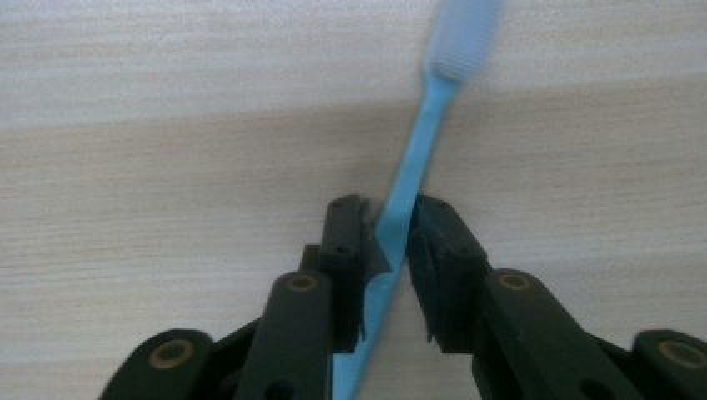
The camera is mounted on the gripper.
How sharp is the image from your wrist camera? Somewhat blurry, especially near the top.
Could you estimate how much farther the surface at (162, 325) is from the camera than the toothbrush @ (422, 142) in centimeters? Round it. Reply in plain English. About 3cm.
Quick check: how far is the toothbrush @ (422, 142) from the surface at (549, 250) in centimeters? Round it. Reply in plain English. About 5cm.
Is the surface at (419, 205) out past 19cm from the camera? nope
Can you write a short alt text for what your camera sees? A black robotic gripper holds a blue toothbrush over a light wood-grain surface.
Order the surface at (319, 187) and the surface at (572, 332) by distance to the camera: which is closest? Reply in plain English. The surface at (572, 332).
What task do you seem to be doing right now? I seem to be grasping a toothbrush by its handle, perhaps to pick it up or move it.
